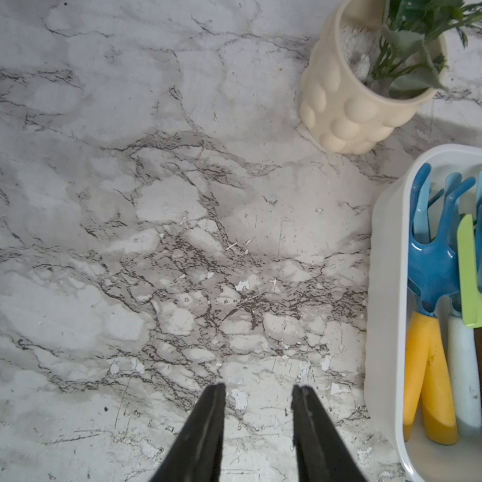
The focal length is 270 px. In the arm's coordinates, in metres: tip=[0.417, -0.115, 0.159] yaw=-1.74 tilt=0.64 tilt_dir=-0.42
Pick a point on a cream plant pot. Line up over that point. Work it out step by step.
Cream plant pot: pixel (348, 117)
Going straight down, the gripper lands at: (227, 333)
Gap right in the picture ≈ 0.086 m
Gap up in the picture ≈ 0.159 m
Picture right, in the arm's axes = (cos(yaw), sin(yaw)) = (cos(-1.74), sin(-1.74)) = (-0.168, -0.986)
Picture up, in the arm's axes = (-sin(yaw), cos(yaw)) = (0.986, -0.168)
Move = gap right × picture right + gap up × picture up = 0.086 × (-0.168, -0.986) + 0.159 × (0.986, -0.168) = (0.142, -0.112) m
Target = tip + move = (0.417, -0.115) + (0.142, -0.112) = (0.559, -0.227) m
Distance to move = √(0.142² + (-0.112)²) = 0.181 m
Lined up to begin with (within 0.02 m)? 0.181 ≥ 0.02, so no
